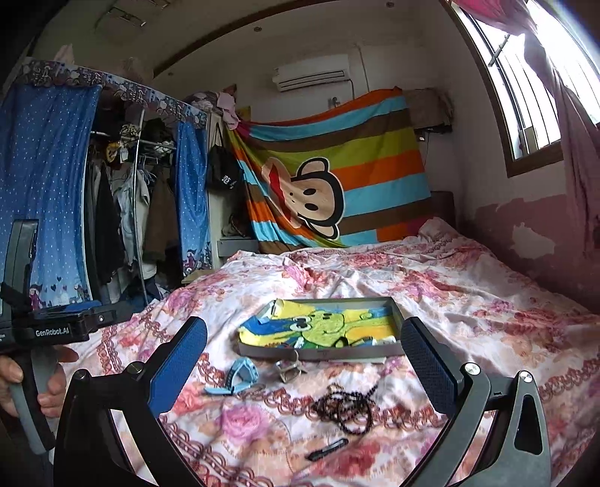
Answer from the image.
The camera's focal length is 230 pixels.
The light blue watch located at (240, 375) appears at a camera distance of 39.1 cm.
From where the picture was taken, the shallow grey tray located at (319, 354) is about 40.5 cm away.
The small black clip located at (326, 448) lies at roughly 21.4 cm from the camera.
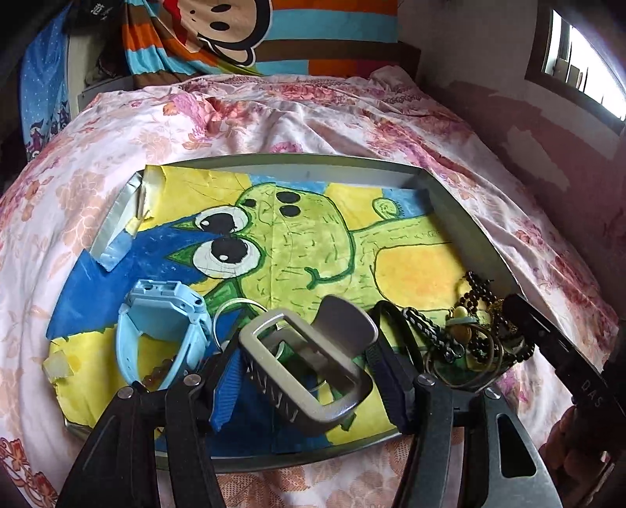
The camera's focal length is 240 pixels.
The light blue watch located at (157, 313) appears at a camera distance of 10.7 cm.
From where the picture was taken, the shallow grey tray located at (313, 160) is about 24.4 cm away.
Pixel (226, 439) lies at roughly 10.1 cm from the camera.
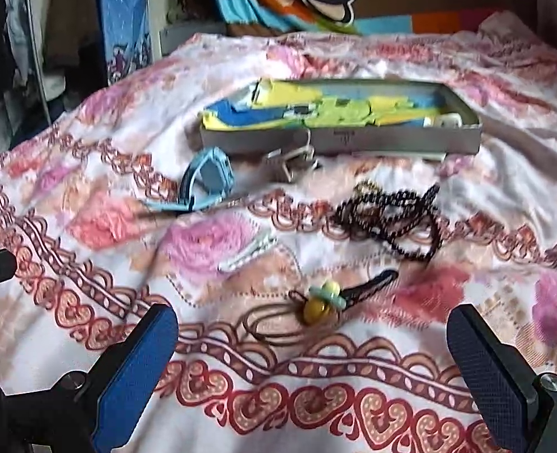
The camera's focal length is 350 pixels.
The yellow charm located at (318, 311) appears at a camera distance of 20.8 cm.
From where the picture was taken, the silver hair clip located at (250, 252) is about 27.7 cm away.
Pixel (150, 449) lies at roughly 12.8 cm from the camera.
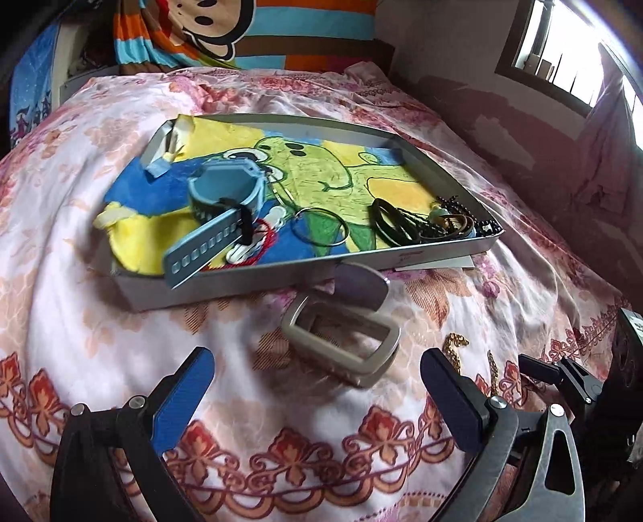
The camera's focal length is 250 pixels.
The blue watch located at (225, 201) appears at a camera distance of 12.0 cm.
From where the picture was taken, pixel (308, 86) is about 79.5 cm away.
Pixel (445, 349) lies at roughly 15.4 cm from the camera.
